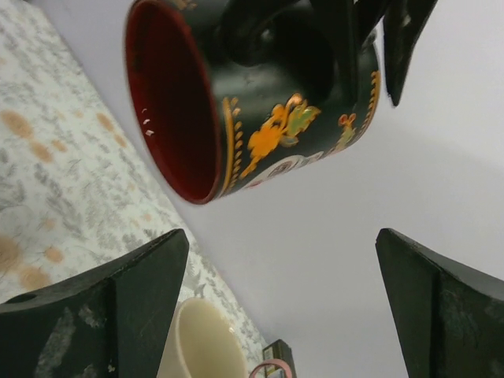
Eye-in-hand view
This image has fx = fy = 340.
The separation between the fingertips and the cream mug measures 21.3 centimetres.
